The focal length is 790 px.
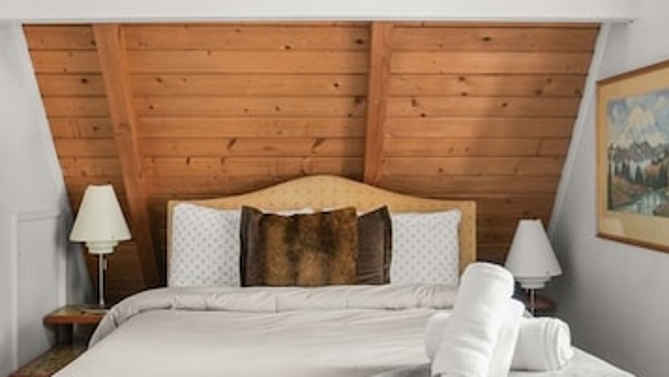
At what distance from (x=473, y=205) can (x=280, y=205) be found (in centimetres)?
98

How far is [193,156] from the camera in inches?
156

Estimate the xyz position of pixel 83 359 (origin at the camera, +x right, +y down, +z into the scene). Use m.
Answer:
(-0.78, 0.53, 2.45)

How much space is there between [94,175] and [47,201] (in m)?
0.27

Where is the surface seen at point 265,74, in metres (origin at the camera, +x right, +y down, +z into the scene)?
(-0.32, -0.53, 3.65)

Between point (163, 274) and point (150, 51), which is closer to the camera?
point (150, 51)

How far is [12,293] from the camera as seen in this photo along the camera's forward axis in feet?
11.2

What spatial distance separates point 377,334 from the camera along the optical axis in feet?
9.23

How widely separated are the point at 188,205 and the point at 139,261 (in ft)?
2.02

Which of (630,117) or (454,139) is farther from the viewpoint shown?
(454,139)

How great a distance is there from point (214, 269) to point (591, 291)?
5.81 ft

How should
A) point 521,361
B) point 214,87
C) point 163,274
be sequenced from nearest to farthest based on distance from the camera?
point 521,361, point 214,87, point 163,274

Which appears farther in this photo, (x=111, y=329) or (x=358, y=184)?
(x=358, y=184)

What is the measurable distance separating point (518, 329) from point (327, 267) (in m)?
1.55

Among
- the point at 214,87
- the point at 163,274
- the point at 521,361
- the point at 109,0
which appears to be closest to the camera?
the point at 521,361

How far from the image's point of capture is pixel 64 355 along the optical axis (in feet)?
11.9

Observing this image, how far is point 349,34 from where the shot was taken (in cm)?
351

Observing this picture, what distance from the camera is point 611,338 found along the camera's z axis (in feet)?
11.1

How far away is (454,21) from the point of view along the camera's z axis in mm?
3276

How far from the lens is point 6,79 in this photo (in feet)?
11.1

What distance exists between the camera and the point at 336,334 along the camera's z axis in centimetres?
282

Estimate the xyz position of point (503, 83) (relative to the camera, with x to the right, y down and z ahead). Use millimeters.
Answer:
(788, -491, 3661)

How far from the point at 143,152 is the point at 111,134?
7.3 inches
